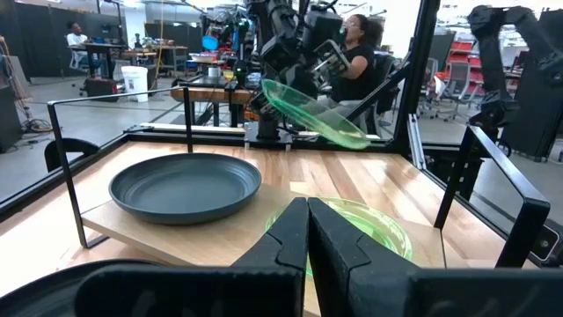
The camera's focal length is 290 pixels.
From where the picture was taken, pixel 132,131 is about 78.8 cm away.
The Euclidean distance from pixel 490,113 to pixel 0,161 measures 386.5 cm.
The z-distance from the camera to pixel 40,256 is 34.3 cm.
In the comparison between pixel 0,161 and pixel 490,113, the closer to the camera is pixel 490,113.
